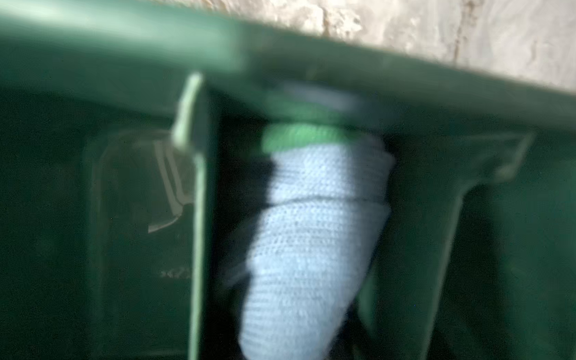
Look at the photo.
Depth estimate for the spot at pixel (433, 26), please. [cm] That's 12.4 cm.
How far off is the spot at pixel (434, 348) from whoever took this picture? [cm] Roughly 9.1 cm from the viewpoint.
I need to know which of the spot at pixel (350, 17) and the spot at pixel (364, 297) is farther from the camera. I think the spot at pixel (350, 17).
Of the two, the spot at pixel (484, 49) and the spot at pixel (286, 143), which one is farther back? That would be the spot at pixel (484, 49).
